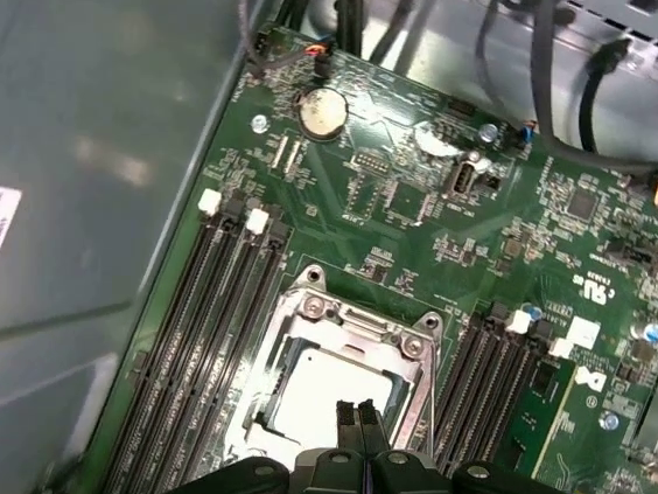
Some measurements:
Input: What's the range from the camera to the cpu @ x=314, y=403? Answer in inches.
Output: 7.7 in.
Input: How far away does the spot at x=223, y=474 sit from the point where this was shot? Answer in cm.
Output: 9.9 cm.
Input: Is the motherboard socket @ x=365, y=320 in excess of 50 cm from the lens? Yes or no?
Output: No.
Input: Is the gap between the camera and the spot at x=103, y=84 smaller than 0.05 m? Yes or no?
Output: No.
